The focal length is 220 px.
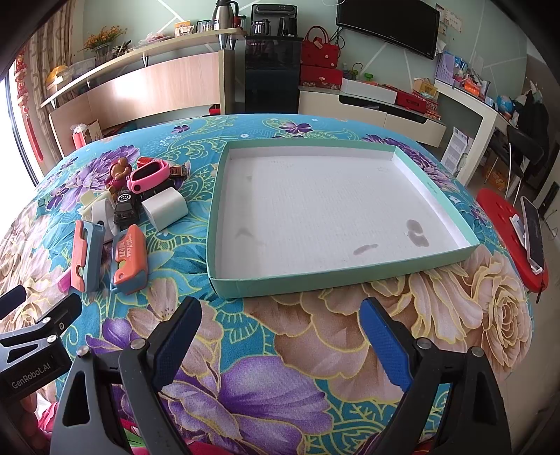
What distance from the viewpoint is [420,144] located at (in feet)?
4.841

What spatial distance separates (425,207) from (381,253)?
0.429ft

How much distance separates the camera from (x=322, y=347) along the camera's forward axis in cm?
14.1

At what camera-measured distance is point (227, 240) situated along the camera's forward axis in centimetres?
20.4

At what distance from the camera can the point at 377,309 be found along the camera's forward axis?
0.303 ft

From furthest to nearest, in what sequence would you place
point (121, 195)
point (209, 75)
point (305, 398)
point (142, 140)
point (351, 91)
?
point (351, 91), point (209, 75), point (142, 140), point (121, 195), point (305, 398)

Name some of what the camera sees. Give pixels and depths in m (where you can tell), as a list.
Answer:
- shallow teal tray (350, 280): 0.166 m
- cloth-covered table (266, 378): 0.125 m
- phone (530, 233)

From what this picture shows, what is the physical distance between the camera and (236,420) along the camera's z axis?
0.338 ft

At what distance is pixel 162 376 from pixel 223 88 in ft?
3.634

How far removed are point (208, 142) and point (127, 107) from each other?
1.495m

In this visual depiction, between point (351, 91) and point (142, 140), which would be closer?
point (142, 140)

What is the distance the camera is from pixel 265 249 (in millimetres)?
199

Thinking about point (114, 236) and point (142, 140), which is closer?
point (114, 236)

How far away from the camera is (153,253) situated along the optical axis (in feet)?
0.623

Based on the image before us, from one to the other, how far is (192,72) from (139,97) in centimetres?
44.7

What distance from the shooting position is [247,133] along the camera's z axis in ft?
1.211

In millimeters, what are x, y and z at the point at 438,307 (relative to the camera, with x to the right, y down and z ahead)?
(153, 64, 157)

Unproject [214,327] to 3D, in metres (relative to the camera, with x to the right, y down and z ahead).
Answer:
(-0.049, 0.066, 0.150)
